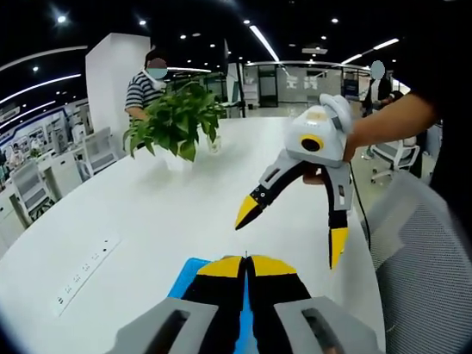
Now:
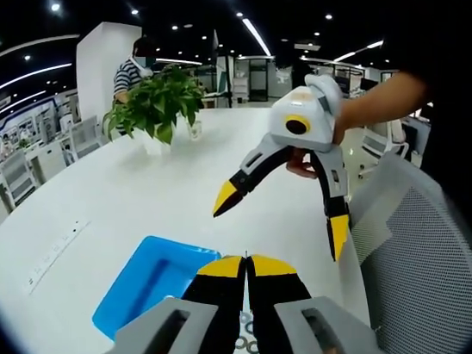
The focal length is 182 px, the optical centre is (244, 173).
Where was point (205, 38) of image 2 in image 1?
[213, 46]
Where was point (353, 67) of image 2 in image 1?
[361, 69]
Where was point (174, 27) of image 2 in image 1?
[182, 37]
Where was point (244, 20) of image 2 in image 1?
[251, 27]
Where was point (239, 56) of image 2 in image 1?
[248, 62]
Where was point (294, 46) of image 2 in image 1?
[301, 51]
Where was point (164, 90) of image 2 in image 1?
[186, 109]
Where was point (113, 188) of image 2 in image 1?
[138, 205]
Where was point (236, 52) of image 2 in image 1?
[244, 58]
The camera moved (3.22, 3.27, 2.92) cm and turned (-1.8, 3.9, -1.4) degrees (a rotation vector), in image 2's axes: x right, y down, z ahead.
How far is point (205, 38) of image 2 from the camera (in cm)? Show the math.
Match in image 1: (213, 46)
Lens distortion: too large to triangulate
Estimated depth ~ 383.0 cm
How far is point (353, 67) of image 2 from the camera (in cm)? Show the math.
Match in image 1: (361, 69)
Lens distortion: too large to triangulate
Estimated depth ~ 457.3 cm
